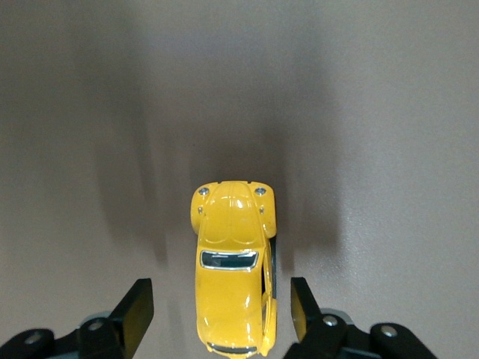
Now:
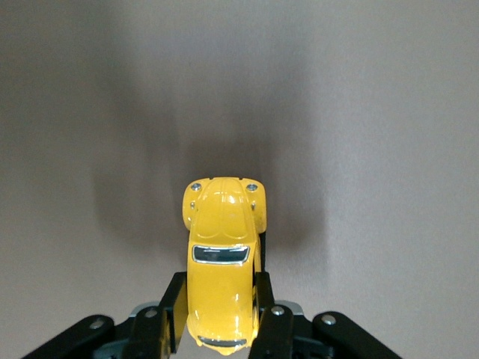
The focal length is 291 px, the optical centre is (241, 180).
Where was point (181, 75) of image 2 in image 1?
[187, 161]
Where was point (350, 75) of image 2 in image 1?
[355, 154]
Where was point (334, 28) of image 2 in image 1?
[336, 108]
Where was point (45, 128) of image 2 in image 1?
[64, 215]
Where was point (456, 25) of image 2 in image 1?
[463, 100]
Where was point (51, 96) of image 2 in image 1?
[68, 186]
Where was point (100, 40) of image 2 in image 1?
[109, 132]
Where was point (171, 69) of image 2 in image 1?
[176, 157]
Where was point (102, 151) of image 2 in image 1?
[118, 235]
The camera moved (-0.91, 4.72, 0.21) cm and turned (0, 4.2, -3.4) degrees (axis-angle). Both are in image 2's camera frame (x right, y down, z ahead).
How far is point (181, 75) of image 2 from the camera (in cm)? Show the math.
Match in image 1: (187, 161)
Lens distortion: small
Without the rotation = (187, 161) rotated by (0, -4.2, 3.4) degrees = (166, 157)
Disparity in y = 157 − 75 = 82 px
Pixels from centre = 157 − 180 = -23 px
Depth = (focal length × move down − pixels from centre × move ahead) ÷ disparity = (291 × 4.72 − (-23) × 0.21) ÷ 82 = (1373.52 − (-4.83)) ÷ 82 = 1378.35 ÷ 82 = 16.8 cm
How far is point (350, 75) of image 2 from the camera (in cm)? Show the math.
Match in image 1: (355, 154)
Lens distortion: small
Without the rotation = (355, 154) rotated by (0, -4.2, 3.4) degrees = (332, 161)
Disparity in y = 161 − 75 = 86 px
Pixels from centre = 161 − 180 = -19 px
Depth = (focal length × move down − pixels from centre × move ahead) ÷ disparity = (291 × 4.72 − (-19) × 0.21) ÷ 86 = (1373.52 − (-3.99)) ÷ 86 = 1377.51 ÷ 86 = 16.0 cm
